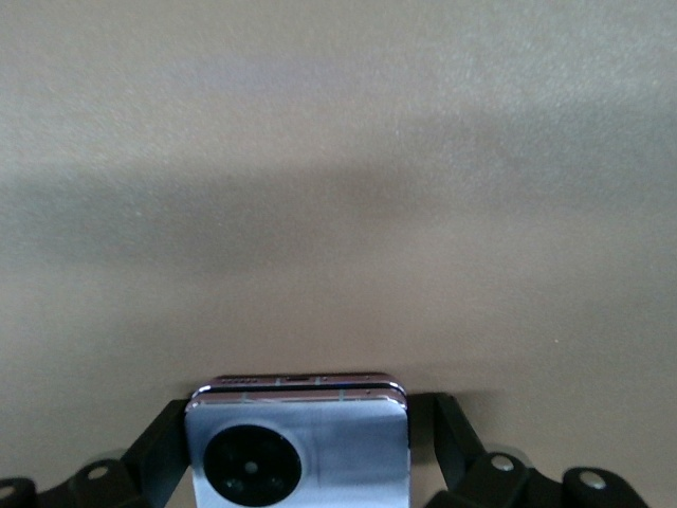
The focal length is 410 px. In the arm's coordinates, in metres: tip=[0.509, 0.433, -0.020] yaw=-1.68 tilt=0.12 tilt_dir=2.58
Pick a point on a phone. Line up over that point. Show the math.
Phone: pixel (297, 449)
Spot straight below the gripper: (314, 404)
Gap right in the image ~ -0.002 m
Gap up in the image ~ 0.007 m (measured parallel to the ground, though from here the point appears below the landing spot)
Image right, in the arm's axes = (cos(yaw), sin(yaw)) = (cos(-1.68), sin(-1.68)) = (-0.109, -0.994)
Image up, in the arm's axes = (-sin(yaw), cos(yaw)) = (0.994, -0.109)
Move = gap right * image right + gap up * image up = -0.002 * (-0.109, -0.994) + 0.007 * (0.994, -0.109) = (0.007, 0.001) m
Target = tip + move = (0.509, 0.433) + (0.007, 0.001) = (0.516, 0.434) m
Length of the move = sqrt(0.007**2 + 0.001**2) = 0.007 m
Lined up before moving (within 0.02 m)? 0.007 < 0.02, so yes
